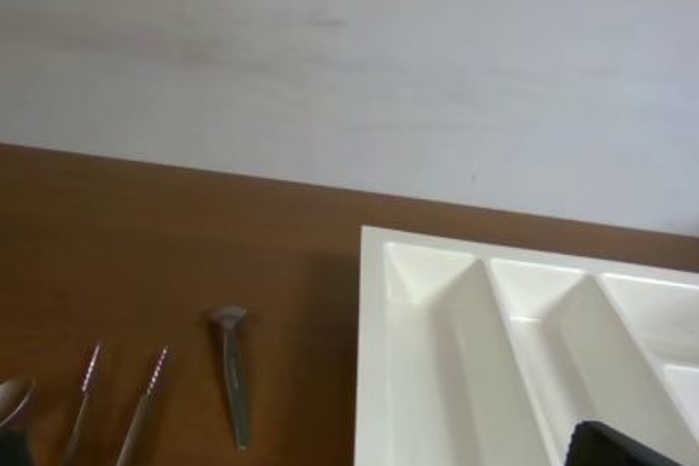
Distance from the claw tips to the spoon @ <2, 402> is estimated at 272 mm.
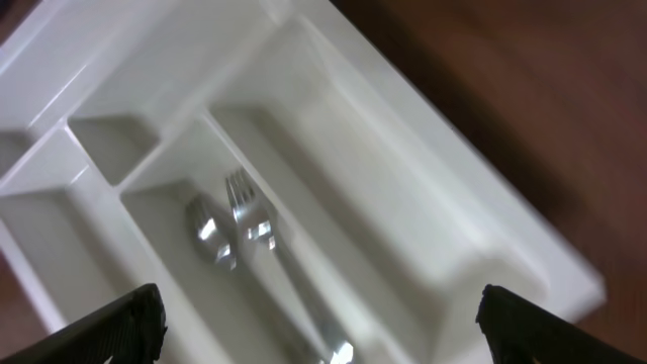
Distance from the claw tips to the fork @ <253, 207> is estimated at 196 mm.
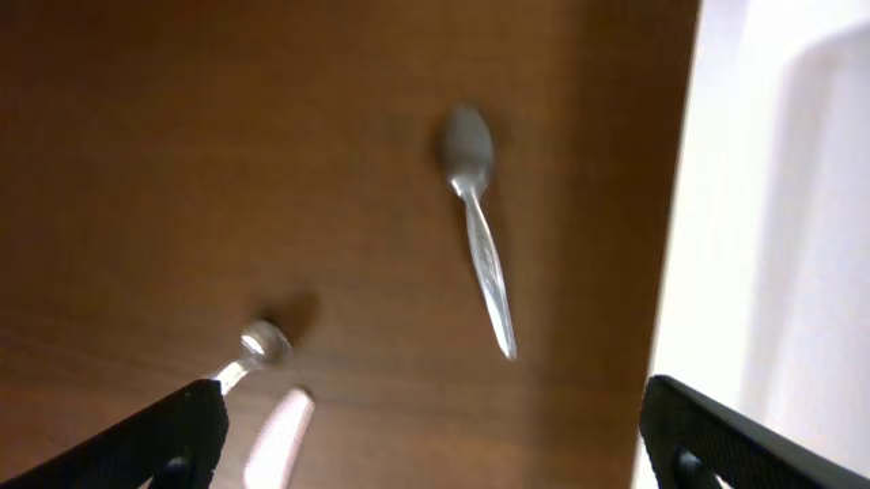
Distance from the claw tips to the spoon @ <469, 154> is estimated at 152 mm.
